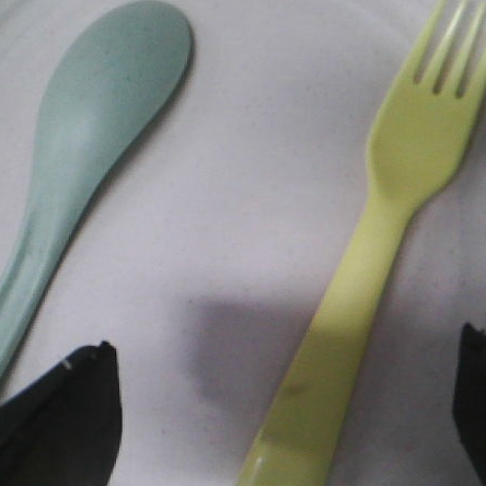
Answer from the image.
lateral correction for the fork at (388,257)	right
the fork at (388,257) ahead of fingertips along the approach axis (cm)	4
